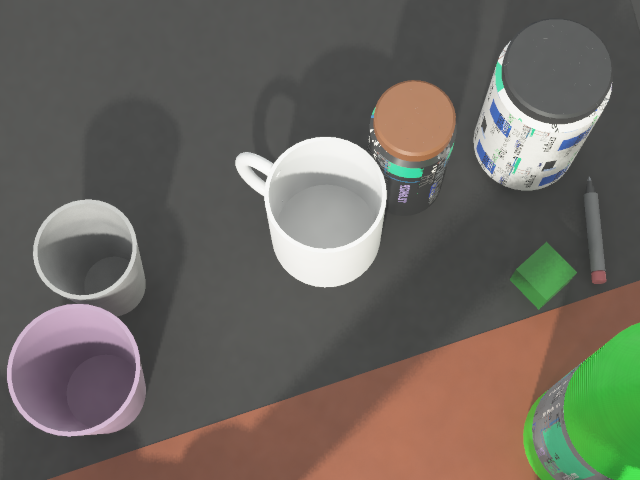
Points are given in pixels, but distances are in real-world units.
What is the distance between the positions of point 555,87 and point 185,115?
12.52 inches

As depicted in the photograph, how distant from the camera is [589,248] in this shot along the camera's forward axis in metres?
0.888

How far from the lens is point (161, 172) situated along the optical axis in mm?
916

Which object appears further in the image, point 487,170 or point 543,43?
point 487,170

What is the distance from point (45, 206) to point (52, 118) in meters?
0.077

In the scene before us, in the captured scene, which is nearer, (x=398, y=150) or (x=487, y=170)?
(x=398, y=150)

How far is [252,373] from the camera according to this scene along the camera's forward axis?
0.870 m

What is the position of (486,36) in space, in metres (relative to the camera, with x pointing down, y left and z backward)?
(-0.173, -0.141, -0.947)

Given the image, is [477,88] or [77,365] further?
[477,88]

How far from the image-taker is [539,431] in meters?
0.786

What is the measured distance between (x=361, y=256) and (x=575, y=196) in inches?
7.76

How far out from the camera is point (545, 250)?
86.0cm

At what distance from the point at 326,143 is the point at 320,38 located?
16.4cm

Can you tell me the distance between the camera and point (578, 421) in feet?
2.187

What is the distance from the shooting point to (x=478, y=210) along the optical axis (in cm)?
90.4

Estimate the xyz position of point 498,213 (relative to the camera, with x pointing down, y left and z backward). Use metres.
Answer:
(-0.021, -0.144, -0.904)

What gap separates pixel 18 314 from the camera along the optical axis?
0.885 m

